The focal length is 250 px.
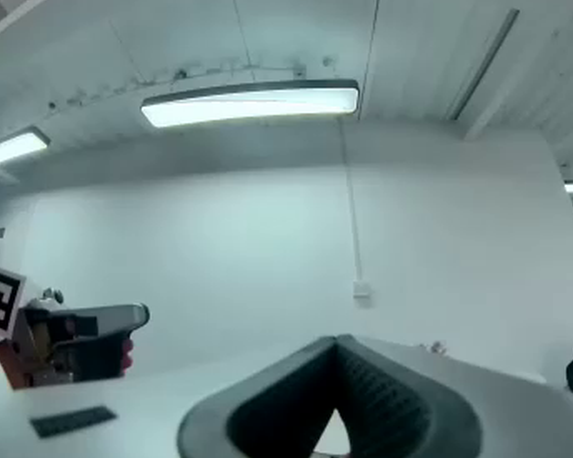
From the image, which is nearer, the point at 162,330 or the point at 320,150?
the point at 162,330

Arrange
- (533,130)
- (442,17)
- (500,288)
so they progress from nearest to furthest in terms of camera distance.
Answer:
(442,17), (500,288), (533,130)

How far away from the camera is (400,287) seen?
1402 millimetres

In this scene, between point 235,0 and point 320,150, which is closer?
point 235,0

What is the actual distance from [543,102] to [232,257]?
281.1 centimetres

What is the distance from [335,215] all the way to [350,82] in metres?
0.816

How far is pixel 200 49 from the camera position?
126.7 centimetres

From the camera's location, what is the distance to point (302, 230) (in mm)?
1593

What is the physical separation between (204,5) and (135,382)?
2201 millimetres

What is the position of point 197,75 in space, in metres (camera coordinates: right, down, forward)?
(-0.608, -0.968, 1.453)

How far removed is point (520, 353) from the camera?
112.9cm

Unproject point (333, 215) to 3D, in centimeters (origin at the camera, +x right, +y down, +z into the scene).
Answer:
(30.5, -8.5, 159.6)

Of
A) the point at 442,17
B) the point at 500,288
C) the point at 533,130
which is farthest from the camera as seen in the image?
the point at 533,130

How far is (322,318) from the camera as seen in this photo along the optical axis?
4.649 feet

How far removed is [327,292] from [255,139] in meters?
1.233

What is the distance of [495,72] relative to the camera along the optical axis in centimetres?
109.9

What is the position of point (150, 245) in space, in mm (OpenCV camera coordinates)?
(-945, 122, 1700)

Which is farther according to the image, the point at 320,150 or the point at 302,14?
the point at 320,150

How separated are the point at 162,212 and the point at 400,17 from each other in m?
1.951

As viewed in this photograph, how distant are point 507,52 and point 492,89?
0.281 meters

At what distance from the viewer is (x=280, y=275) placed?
1.525 m

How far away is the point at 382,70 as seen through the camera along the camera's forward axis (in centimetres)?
135.3

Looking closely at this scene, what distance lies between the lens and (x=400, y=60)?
125.5 centimetres
